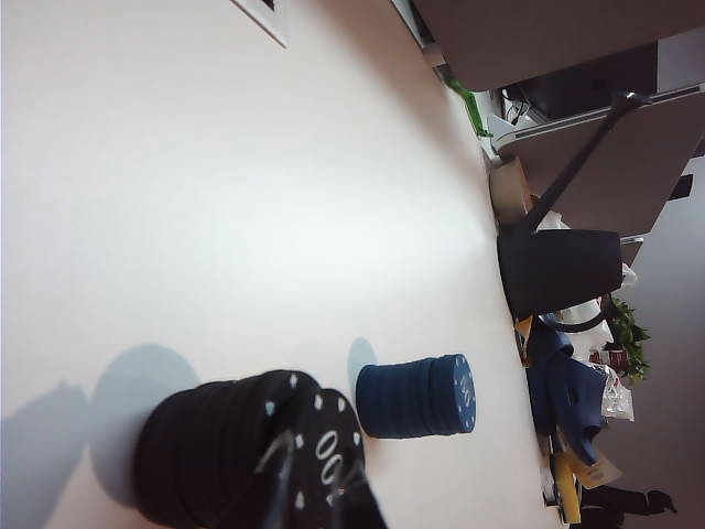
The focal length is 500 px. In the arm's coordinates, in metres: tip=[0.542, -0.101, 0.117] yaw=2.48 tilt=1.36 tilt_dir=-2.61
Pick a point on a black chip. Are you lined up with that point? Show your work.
Black chip: at (318, 425)
Going straight down, the gripper lands at: (82, 497)
Error right in the picture ~ 0.020 m
Error up in the picture ~ 0.015 m
Picture right, in the arm's axes = (cos(yaw), sin(yaw)) = (cos(2.48), sin(2.48)) = (-0.789, 0.614)
Picture up, in the arm's axes = (-sin(yaw), cos(yaw)) = (-0.614, -0.789)
Move = error right * picture right + error up * picture up = 0.020 * (-0.789, 0.614) + 0.015 * (-0.614, -0.789) = (-0.025, 0.000) m
Target = tip + move = (0.542, -0.101) + (-0.025, 0.000) = (0.517, -0.101) m
Length of the move = sqrt((-0.025)**2 + 0.000**2) = 0.025 m
Lined up (within 0.02 m)? 0.025 >= 0.02, so no
